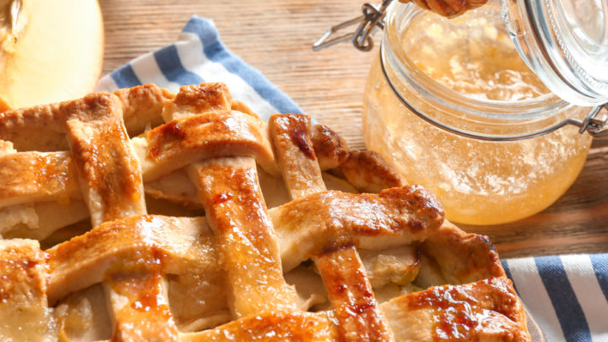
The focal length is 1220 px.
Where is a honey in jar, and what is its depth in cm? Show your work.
Position in the image: (464, 107)
Edge pixels: (385, 30), (553, 200)
Size in pixels = √((553 − 385)² + (200 − 30)²) = 239 px
True size ≈ 10.1 cm
Depth = focal length × true size ÷ size in pixels = 1220 × 10.1 ÷ 239 = 51.6 cm
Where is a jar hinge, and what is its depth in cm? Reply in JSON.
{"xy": [362, 25], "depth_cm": 51.4}
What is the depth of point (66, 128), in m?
0.425
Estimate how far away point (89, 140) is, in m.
0.418
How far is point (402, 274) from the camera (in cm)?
42.3
